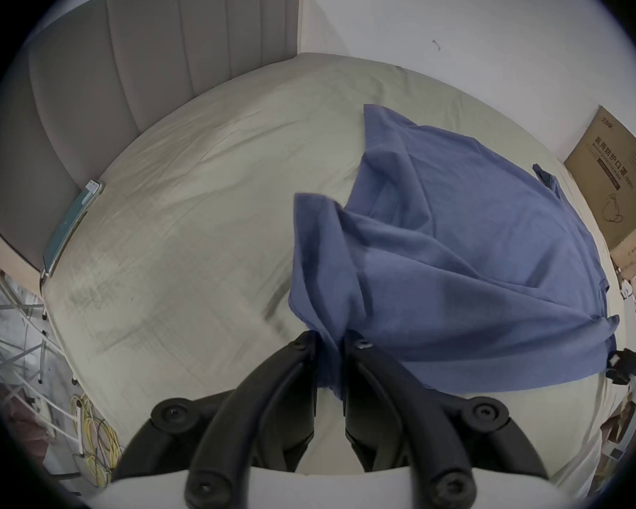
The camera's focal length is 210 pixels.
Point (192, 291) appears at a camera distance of 132 millimetres.
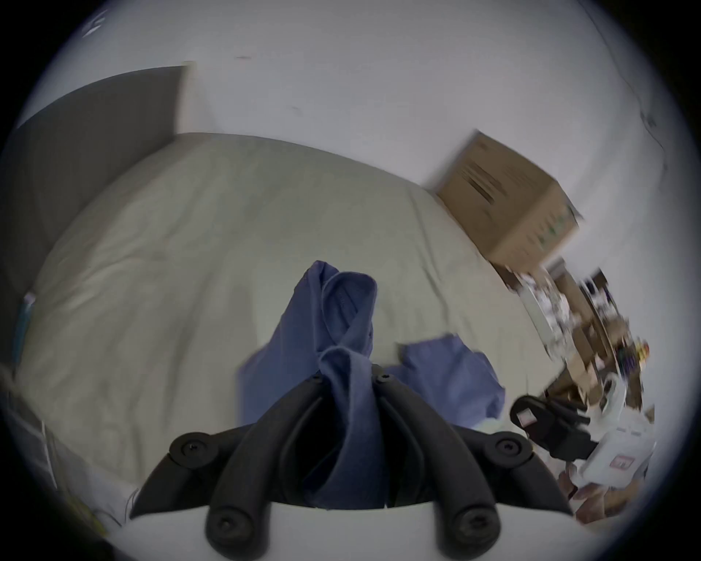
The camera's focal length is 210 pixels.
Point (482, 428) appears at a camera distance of 280 millimetres.
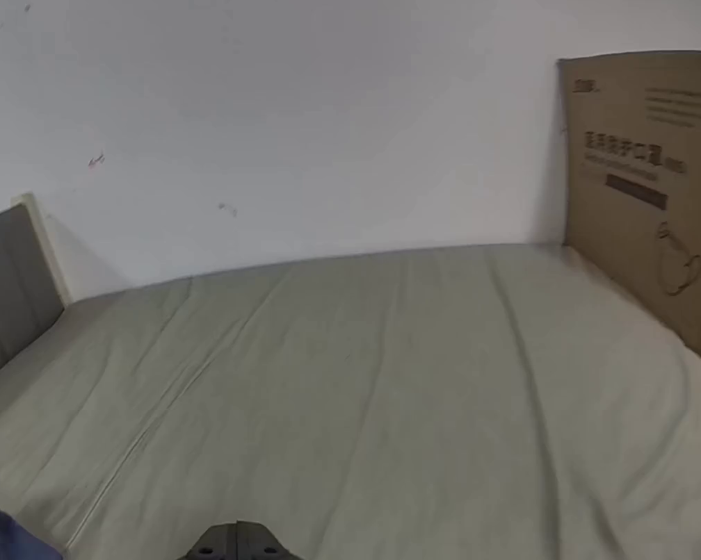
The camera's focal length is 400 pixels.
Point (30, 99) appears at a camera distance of 813 millimetres.
